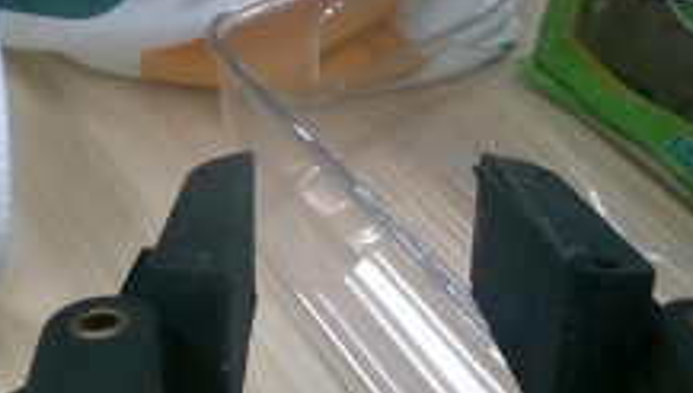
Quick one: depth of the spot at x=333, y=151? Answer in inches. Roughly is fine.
10in.

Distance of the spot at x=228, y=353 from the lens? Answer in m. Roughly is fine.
0.07m.

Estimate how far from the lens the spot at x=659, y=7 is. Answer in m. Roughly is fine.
0.21m.

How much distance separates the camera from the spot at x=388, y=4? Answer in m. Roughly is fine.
0.23m.

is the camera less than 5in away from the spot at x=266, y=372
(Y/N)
N.

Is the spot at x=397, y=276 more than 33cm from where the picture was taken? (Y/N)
N.

